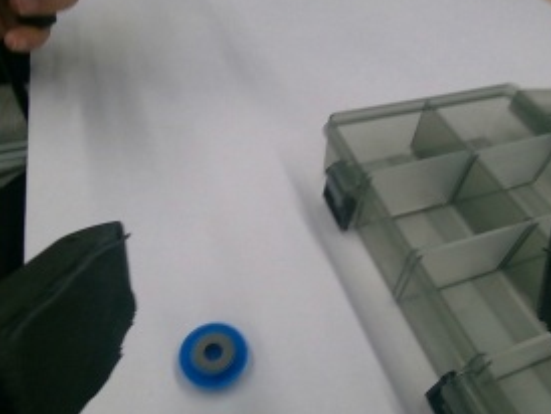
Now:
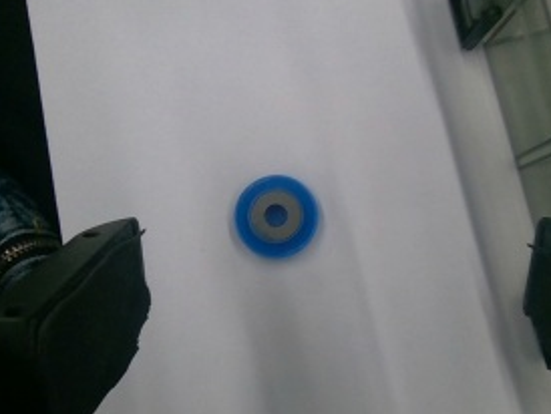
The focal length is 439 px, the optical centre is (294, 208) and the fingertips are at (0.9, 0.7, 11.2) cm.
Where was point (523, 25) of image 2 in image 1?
[373, 212]
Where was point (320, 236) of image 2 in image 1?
[250, 369]
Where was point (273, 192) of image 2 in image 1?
[210, 334]
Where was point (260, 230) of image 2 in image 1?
[200, 364]
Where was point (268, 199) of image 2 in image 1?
[207, 340]
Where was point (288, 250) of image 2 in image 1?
[223, 378]
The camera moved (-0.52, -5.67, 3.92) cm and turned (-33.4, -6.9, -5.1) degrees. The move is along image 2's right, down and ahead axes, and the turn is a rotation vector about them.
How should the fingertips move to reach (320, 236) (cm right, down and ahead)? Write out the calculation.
In image 1: (250, 369)
Lens distortion: small
Without the rotation = (250, 369) rotated by (33.4, 6.9, 5.1) degrees = (303, 102)
Parallax in y = 102 - 236 = -134 px
Pixels from centre = 102 - 208 = -106 px
Depth = (focal length · move down - pixels from centre · move ahead) / parallax = (439 · (-5.67) - (-106) · 3.92) / (-134) = (-2489.13 - (-415.52)) / (-134) = -2073.61 / (-134) = 15.5 cm
Right of the camera = (x - centre x) · depth / focal length = (320 - 294) · 15.5 / 439 = 0.9 cm
Down from the camera = (y - centre y) · depth / focal length = (236 - 208) · 15.5 / 439 = 1.0 cm
From the fingertips = (right, down, depth) - fingertips = (0.9, 1.0, 15.5) - (0.9, 0.7, 11.2) = (0.0, 0.3, 4.3) cm
Between the fingers? no
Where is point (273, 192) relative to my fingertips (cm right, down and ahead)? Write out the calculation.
In image 1: (210, 334)
Lens distortion: small
Without the rotation = (210, 334) rotated by (33.4, 6.9, 5.1) degrees = (266, 65)
Parallax in y = 65 - 192 = -127 px
Pixels from centre = 65 - 208 = -143 px
Depth = (focal length · move down - pixels from centre · move ahead) / parallax = (439 · (-5.67) - (-143) · 3.92) / (-127) = (-2489.13 - (-560.56)) / (-127) = -1928.57 / (-127) = 15.2 cm
Right of the camera = (x - centre x) · depth / focal length = (273 - 294) · 15.2 / 439 = -0.7 cm
Down from the camera = (y - centre y) · depth / focal length = (192 - 208) · 15.2 / 439 = -0.6 cm
From the fingertips = (right, down, depth) - fingertips = (-0.7, -0.6, 15.2) - (0.9, 0.7, 11.2) = (-1.6, -1.3, 4.0) cm
Between the fingers? no
